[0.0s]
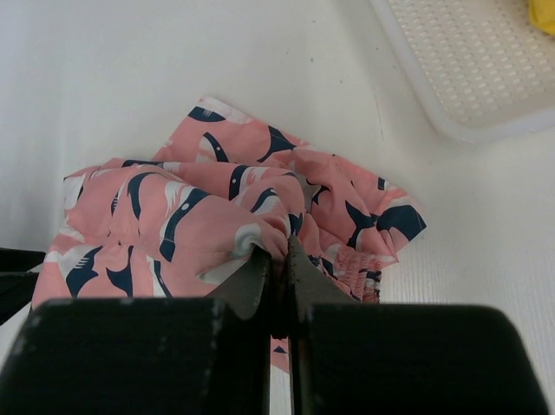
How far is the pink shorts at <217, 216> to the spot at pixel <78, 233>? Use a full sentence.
The distance from the pink shorts at <217, 216> to the spot at pixel <78, 233> is 26.9 centimetres.
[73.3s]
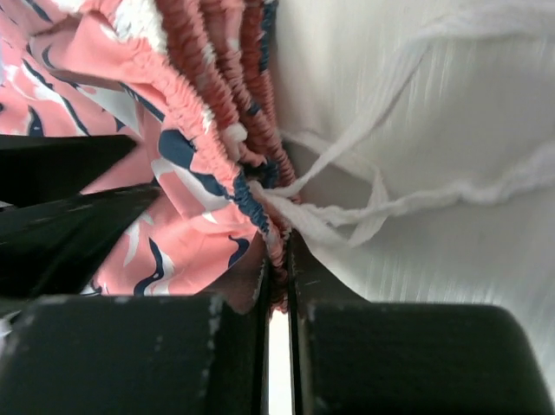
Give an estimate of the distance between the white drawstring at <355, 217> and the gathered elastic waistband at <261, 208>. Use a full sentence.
A string stretched from the white drawstring at <355, 217> to the gathered elastic waistband at <261, 208> would measure 3.7 centimetres.
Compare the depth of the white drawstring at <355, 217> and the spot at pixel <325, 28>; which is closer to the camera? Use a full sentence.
In the depth comparison of the white drawstring at <355, 217> and the spot at pixel <325, 28>, the closer one is the spot at pixel <325, 28>.
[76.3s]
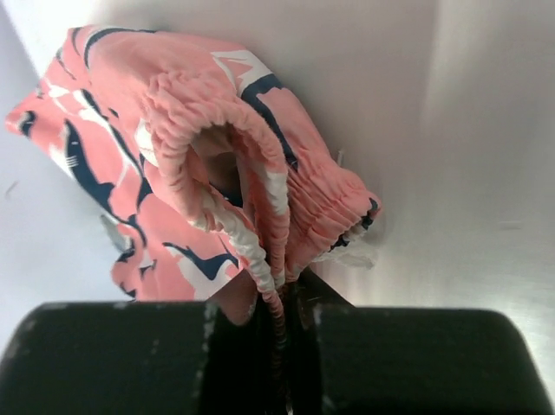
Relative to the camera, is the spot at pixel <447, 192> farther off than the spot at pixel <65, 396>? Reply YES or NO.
YES
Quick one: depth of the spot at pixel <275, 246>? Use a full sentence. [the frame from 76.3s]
The spot at pixel <275, 246> has a depth from the camera of 11.1 centimetres.
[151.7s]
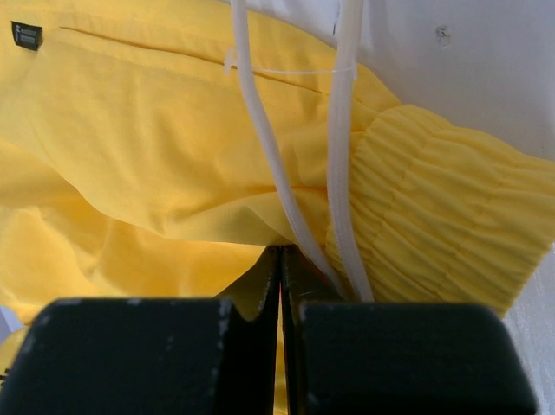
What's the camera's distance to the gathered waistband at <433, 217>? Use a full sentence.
The camera depth at the gathered waistband at <433, 217> is 12.3 centimetres.
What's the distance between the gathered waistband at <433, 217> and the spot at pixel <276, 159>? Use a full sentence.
The segment joining the gathered waistband at <433, 217> and the spot at pixel <276, 159> has a length of 6.6 centimetres.
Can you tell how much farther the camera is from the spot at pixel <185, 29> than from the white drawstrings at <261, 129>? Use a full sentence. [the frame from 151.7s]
Along the optical axis, the spot at pixel <185, 29> lies beyond the white drawstrings at <261, 129> by 2.4 centimetres.
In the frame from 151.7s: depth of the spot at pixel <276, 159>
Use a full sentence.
The distance from the camera to the spot at pixel <276, 159> comes out to 15.1 centimetres.
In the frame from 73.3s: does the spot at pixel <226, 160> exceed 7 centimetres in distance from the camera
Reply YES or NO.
YES
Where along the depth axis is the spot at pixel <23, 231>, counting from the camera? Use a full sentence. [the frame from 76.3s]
From where the picture was taken, the spot at pixel <23, 231> is about 58.9 centimetres away.
